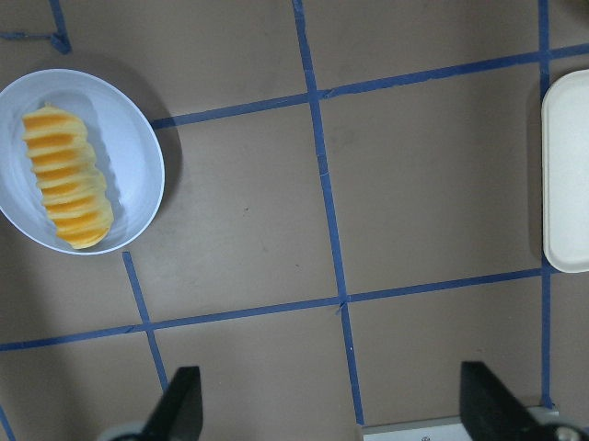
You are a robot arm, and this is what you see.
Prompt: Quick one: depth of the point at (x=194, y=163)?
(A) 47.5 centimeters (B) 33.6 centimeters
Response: A

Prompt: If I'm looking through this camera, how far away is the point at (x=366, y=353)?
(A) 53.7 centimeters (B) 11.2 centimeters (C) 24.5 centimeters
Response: A

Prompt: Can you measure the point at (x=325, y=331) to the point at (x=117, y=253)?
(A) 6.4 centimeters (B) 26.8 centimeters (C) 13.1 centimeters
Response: B

